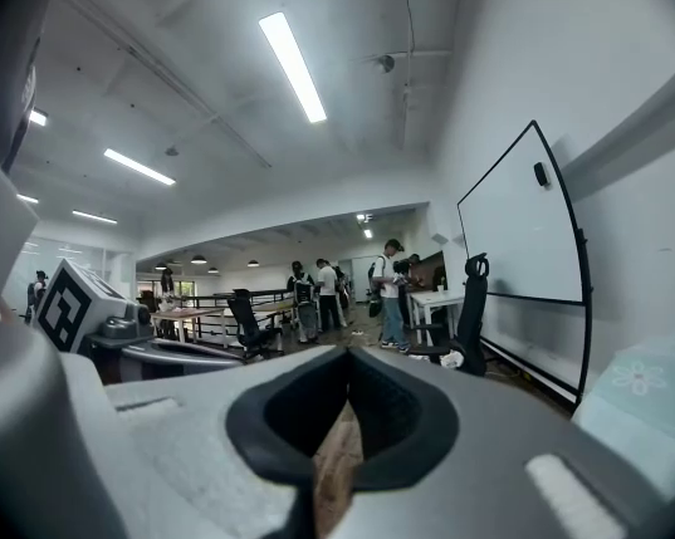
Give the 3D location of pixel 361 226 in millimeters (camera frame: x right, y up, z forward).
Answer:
(624, 1122, 4879)

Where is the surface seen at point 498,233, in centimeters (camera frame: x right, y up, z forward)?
(116.3, 24.5, 110.0)

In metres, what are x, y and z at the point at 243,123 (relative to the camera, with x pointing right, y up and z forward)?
(-1.419, 2.096, 2.188)

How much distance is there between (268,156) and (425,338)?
4.15 meters

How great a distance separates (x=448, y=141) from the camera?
182.5cm

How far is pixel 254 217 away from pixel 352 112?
244.2 cm

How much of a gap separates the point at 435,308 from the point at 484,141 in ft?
7.89

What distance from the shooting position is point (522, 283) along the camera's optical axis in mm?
901

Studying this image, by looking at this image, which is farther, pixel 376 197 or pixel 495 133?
pixel 376 197

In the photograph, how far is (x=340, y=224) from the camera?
499.3 cm

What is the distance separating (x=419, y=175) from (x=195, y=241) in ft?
15.38

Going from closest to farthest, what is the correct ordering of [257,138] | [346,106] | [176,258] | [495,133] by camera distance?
1. [495,133]
2. [346,106]
3. [257,138]
4. [176,258]

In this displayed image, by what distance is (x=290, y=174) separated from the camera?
10.571 ft

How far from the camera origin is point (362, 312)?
203.86 inches

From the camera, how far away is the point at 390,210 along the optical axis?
2951 millimetres

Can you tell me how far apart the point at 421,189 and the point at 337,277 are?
2769 mm

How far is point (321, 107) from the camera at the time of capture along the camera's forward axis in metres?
1.60

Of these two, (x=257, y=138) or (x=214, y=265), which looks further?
(x=214, y=265)

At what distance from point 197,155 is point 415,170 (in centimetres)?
387.4

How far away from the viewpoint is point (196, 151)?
102.15 inches

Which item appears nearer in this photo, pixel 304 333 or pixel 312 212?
pixel 312 212

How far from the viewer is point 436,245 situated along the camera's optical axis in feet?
11.26

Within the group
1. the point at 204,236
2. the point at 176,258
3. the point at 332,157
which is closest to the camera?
the point at 332,157
